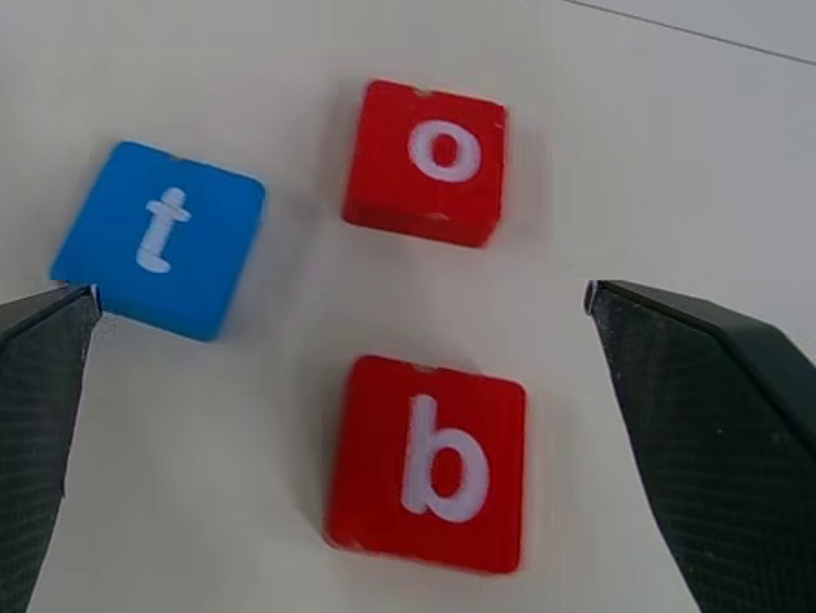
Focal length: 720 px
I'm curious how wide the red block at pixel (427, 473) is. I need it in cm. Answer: 3.0 cm
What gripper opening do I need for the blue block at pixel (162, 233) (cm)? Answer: 3.2 cm
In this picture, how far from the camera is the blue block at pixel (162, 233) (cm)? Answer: 13.3 cm
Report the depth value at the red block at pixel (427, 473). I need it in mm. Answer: 115 mm
